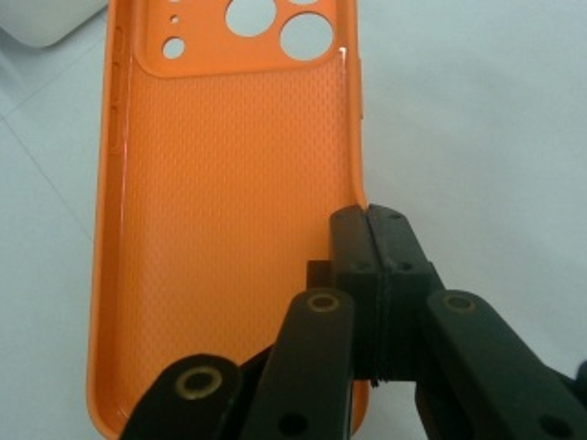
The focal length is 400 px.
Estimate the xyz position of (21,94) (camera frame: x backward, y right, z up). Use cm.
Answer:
(-27.9, -17.9, 8.3)

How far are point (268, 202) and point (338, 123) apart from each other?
3.6 cm

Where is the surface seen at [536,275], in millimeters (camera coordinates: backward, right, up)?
(-162, 104, -24)

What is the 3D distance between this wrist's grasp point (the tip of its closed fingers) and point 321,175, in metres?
0.032

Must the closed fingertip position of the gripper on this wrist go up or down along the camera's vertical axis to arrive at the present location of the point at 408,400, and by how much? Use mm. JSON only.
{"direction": "down", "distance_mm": 67}

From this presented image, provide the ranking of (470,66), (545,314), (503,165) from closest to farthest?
(545,314) < (503,165) < (470,66)

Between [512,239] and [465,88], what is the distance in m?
0.084

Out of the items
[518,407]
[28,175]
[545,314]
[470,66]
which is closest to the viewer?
[518,407]

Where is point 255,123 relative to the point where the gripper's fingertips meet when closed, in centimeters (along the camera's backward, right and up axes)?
(-2.7, -3.1, 4.0)

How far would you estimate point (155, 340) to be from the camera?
12.7 centimetres

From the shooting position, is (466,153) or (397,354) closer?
(397,354)

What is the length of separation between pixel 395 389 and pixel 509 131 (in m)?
0.134

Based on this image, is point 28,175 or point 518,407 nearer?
point 518,407

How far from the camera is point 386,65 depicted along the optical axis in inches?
8.62

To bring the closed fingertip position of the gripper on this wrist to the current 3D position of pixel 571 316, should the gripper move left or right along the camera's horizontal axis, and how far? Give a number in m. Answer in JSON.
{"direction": "right", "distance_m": 0.095}

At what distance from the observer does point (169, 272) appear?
0.431 feet

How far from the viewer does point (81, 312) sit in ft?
0.687

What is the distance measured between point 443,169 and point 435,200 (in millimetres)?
17

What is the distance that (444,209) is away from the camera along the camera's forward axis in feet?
0.597

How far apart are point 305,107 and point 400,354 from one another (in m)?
0.090

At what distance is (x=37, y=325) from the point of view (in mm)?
213

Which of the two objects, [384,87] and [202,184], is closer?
[202,184]

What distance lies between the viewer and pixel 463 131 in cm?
19.4

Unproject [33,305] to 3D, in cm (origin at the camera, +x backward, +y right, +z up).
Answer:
(-21.8, -13.4, -4.4)

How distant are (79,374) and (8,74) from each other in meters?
0.217

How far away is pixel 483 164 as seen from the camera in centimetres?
18.5

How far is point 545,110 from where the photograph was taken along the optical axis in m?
0.187
